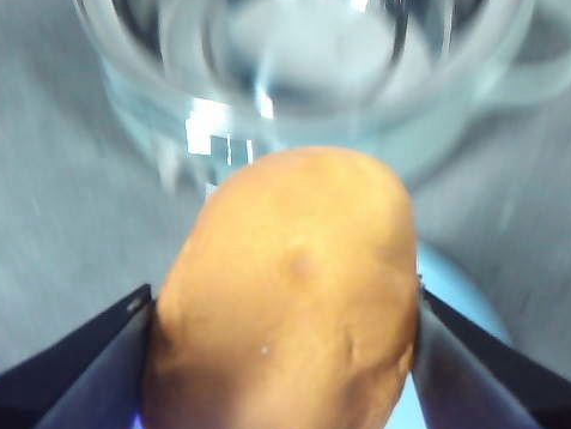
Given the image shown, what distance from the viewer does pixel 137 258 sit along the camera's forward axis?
13.90 inches

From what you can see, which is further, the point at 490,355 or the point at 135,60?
the point at 135,60

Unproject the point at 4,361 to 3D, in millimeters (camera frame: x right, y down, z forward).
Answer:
(-175, 91, 340)

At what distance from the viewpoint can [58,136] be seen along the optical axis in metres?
0.38

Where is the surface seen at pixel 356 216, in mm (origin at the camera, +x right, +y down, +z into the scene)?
(14, 0, 108)

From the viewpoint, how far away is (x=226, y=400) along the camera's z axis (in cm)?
9.7

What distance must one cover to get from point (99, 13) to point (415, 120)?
16.0 centimetres

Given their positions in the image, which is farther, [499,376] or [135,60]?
[135,60]

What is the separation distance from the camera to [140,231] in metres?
0.36

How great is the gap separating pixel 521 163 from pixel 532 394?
0.30 m

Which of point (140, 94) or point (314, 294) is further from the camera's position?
point (140, 94)

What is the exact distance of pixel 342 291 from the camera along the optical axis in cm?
10.0

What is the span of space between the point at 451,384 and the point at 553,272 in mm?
267

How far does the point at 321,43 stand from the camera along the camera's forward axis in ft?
1.22

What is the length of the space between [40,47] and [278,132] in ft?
0.86

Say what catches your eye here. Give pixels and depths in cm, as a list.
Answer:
- steamer (319, 17): 37.9 cm
- potato (289, 292): 10.0 cm

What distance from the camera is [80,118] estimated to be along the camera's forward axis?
0.39 meters

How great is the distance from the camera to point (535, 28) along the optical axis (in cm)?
38.2
